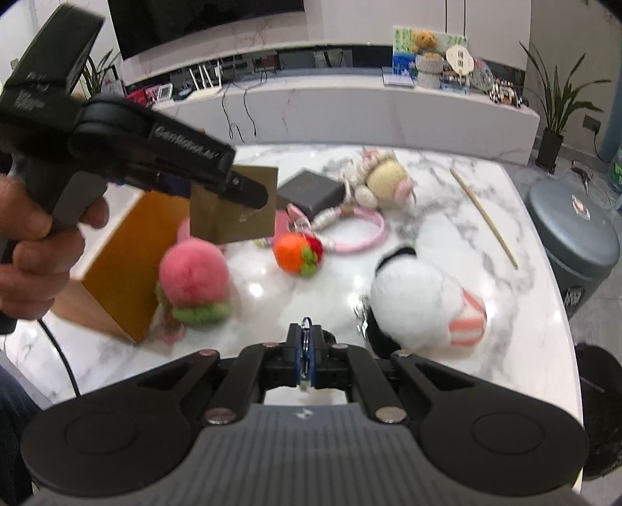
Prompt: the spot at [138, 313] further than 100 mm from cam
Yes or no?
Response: Yes

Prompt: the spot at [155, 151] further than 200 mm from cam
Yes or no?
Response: No

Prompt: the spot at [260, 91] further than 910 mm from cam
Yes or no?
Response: Yes

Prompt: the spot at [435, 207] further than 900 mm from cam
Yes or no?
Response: No

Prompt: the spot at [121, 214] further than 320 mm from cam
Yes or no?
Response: Yes

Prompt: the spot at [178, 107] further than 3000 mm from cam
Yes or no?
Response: No

